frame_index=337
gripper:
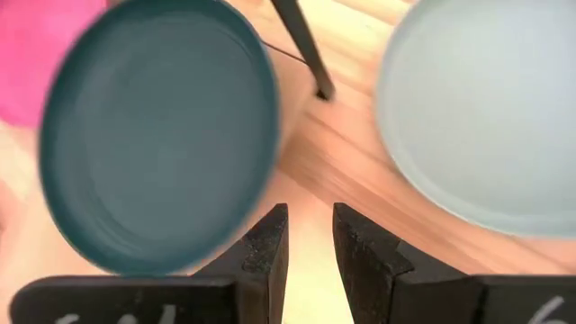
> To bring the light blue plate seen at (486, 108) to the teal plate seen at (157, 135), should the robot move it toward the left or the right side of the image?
left
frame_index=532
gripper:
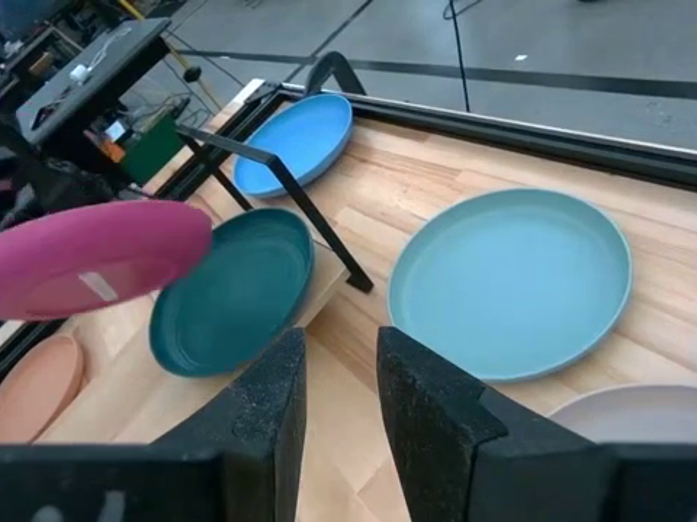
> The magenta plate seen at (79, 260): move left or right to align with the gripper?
right
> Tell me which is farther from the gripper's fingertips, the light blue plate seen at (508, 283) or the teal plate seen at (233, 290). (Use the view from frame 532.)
the teal plate
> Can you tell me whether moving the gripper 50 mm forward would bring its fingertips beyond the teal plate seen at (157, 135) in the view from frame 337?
no
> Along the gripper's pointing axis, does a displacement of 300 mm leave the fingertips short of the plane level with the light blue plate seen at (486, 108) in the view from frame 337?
no
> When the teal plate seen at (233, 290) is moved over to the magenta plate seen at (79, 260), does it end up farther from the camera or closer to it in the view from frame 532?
closer
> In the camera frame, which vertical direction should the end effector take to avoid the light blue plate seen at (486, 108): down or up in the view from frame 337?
down
